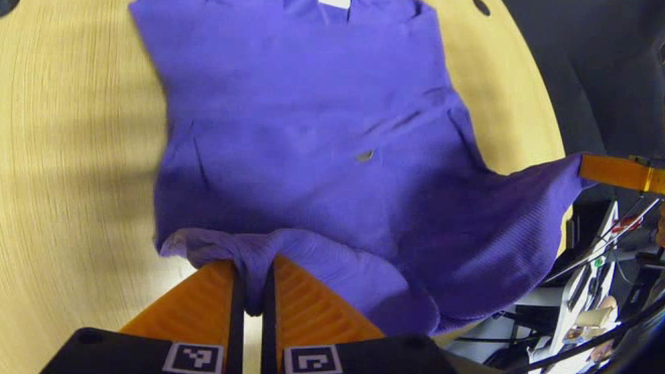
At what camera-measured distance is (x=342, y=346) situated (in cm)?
8.0

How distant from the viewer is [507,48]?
0.585m

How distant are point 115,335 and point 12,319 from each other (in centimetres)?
30.7

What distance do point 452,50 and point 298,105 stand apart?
33.2 cm

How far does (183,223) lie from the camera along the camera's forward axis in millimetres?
272

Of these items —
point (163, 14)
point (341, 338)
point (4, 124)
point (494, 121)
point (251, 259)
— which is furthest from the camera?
point (494, 121)

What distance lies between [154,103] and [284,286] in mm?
260

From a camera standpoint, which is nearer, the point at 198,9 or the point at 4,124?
the point at 4,124

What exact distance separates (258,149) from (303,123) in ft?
0.197

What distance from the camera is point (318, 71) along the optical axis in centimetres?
35.6

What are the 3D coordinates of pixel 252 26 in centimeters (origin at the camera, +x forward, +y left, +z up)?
(32.6, 8.6, 21.3)

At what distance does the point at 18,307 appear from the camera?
0.188 metres

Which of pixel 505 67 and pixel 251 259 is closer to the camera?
pixel 251 259

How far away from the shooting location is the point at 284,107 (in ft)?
1.078

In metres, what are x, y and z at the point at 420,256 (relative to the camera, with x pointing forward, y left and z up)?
(0.345, -0.101, -0.089)

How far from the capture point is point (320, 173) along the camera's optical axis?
0.337 meters

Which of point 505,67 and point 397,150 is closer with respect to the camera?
point 397,150

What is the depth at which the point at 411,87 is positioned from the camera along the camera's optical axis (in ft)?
1.354

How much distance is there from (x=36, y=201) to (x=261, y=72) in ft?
0.943

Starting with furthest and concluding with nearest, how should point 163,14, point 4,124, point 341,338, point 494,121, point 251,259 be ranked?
point 494,121, point 163,14, point 4,124, point 251,259, point 341,338

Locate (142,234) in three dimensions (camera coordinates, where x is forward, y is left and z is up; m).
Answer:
(0.261, 0.172, -0.057)

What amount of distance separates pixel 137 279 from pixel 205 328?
0.741 feet

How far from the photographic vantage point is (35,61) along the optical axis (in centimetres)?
21.2
